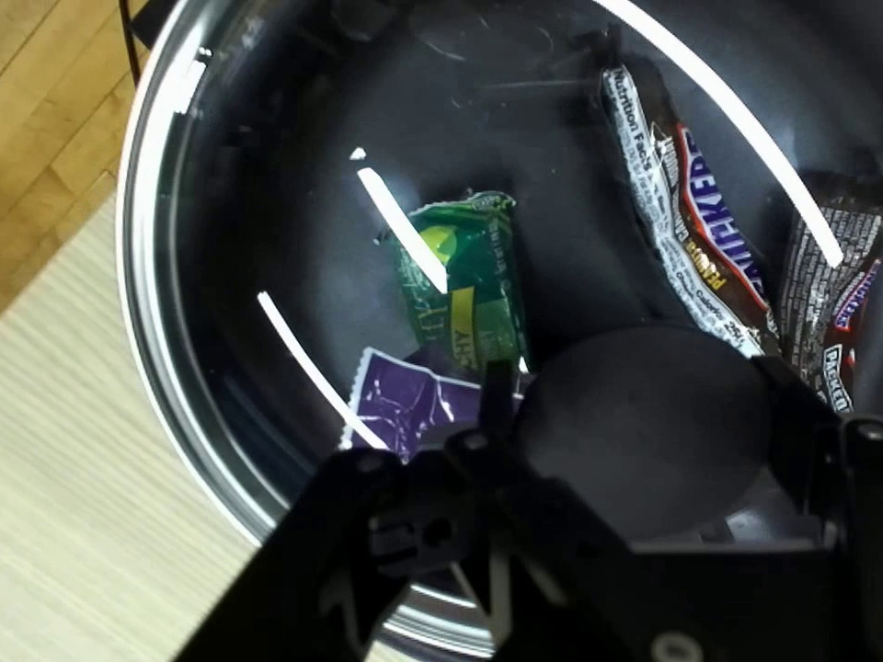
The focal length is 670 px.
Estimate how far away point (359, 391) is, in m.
0.211
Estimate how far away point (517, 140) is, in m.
0.244
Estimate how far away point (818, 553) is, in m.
0.093
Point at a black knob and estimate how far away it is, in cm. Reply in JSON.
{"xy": [640, 431], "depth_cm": 14.5}
